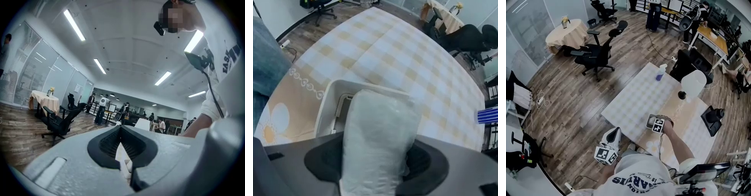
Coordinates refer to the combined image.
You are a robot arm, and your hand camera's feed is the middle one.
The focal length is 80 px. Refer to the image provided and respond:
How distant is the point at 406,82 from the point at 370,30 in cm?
20.0

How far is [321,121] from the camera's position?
100 mm

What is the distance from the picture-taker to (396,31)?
24.6 centimetres

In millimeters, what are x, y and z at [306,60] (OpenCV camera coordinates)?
(-174, -91, 167)

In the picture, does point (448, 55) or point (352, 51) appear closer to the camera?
point (352, 51)

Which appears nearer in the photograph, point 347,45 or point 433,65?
point 347,45

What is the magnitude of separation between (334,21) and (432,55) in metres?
1.898

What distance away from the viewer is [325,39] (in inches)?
7.46

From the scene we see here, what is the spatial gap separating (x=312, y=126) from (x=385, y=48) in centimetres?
25.8

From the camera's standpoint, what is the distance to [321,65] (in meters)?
0.173

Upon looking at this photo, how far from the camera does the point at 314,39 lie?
103.9cm

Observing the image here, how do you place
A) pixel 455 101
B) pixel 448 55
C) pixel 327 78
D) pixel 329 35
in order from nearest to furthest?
pixel 327 78
pixel 329 35
pixel 455 101
pixel 448 55

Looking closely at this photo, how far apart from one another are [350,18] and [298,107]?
32.3 cm

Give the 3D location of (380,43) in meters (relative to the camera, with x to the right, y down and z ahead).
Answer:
(0.013, -0.155, 0.217)

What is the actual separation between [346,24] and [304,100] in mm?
260

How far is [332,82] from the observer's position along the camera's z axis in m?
0.106

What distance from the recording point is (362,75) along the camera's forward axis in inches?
7.28

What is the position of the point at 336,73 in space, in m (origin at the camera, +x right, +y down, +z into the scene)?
(-0.086, -0.053, 0.175)

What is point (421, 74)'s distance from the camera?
0.716ft

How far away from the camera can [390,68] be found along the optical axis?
0.203m

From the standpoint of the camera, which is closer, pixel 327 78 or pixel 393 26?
pixel 327 78

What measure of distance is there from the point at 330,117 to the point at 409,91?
0.176 metres

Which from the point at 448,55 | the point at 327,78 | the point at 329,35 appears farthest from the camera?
the point at 448,55
